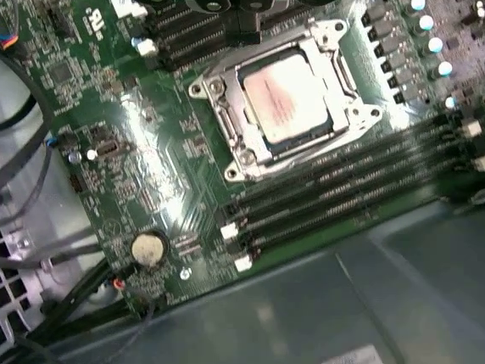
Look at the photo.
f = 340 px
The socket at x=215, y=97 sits 20.1 cm from the camera.
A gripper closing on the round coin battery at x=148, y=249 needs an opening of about 2.0 cm.
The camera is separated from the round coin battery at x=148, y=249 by 20.6 cm.
